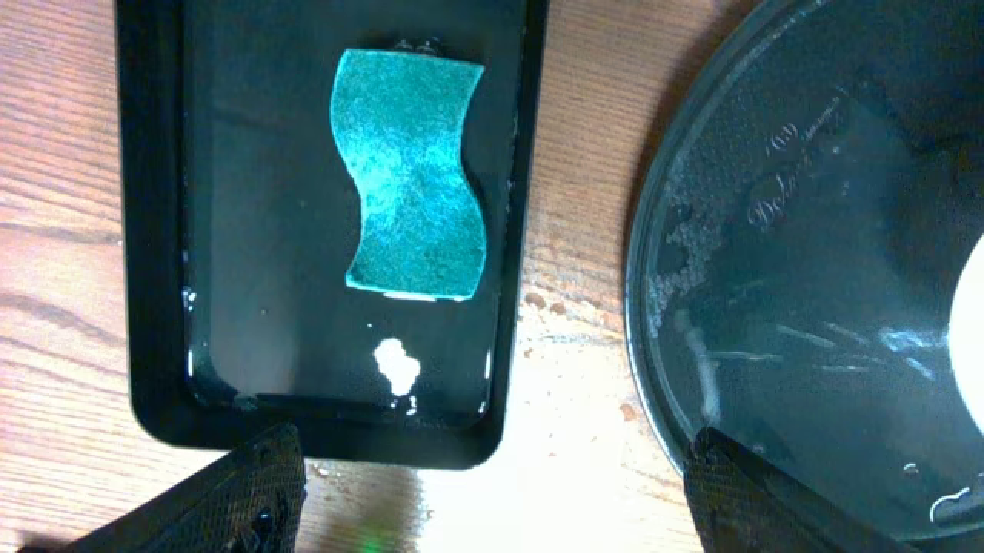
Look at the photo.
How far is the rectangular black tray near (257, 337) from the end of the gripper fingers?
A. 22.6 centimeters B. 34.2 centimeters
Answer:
A
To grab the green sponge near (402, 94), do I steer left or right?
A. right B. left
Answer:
B
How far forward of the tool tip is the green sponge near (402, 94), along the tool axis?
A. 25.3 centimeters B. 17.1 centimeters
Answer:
B
